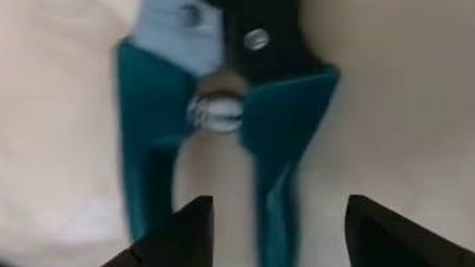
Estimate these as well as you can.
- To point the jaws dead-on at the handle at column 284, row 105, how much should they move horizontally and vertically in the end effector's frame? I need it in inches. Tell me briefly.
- It needs 0.0 inches right and 1.1 inches up.
